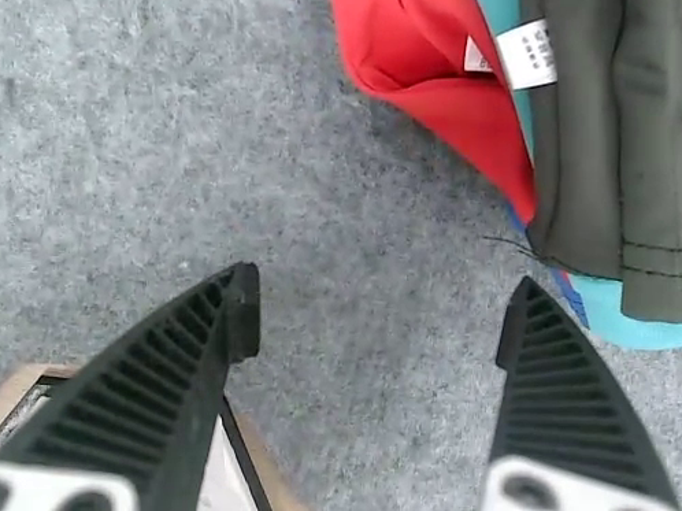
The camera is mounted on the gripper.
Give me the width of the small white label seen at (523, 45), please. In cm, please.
~1.2cm
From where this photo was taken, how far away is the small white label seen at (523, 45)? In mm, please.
~150mm
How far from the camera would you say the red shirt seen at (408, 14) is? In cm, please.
~18.8cm
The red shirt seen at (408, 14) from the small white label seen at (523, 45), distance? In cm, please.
~4.7cm
